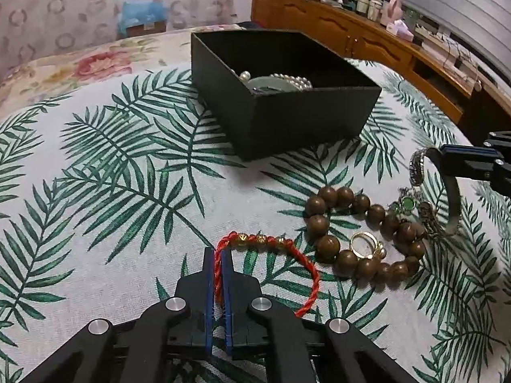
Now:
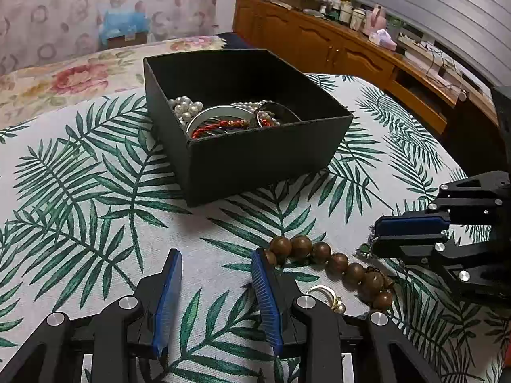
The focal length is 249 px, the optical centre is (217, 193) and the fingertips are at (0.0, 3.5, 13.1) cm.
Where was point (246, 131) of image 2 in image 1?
[298, 91]
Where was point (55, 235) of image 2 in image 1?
[110, 187]
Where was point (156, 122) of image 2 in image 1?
[203, 91]
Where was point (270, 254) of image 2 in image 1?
[321, 200]
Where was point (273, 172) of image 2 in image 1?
[316, 134]
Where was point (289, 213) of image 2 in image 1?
[330, 171]
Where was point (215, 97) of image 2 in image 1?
[256, 71]
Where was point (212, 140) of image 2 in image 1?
[272, 95]
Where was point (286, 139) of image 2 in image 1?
[328, 102]
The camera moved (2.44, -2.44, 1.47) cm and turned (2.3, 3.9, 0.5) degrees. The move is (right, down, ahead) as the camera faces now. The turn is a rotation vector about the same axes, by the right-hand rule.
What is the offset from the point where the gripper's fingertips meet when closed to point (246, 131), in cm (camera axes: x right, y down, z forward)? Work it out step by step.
Same point in image 1: (298, 91)
Lens distortion: too large to triangulate
Depth by eye ≈ 12.6 cm
Right of the camera = (x − centre x) × depth ÷ focal length = (246 − 217) × 12.6 ÷ 249 = 1.5 cm
Down from the camera = (y − centre y) × depth ÷ focal length = (131 − 193) × 12.6 ÷ 249 = -3.1 cm
From the fingertips = (right, down, depth) − fingertips = (1.5, -3.1, 12.6) − (0.0, 3.5, 13.1) = (1.5, -6.6, -0.5) cm
Between the fingers? no
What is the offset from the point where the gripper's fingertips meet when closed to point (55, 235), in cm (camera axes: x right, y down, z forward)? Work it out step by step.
Same point in image 1: (110, 187)
Lens distortion: too large to triangulate
Depth by eye ≈ 13.6 cm
Right of the camera ≈ -10.6 cm
Down from the camera ≈ 2.7 cm
From the fingertips = (right, down, depth) − fingertips = (-10.6, 2.7, 13.6) − (0.0, 3.5, 13.1) = (-10.6, -0.8, 0.5) cm
Between the fingers? no
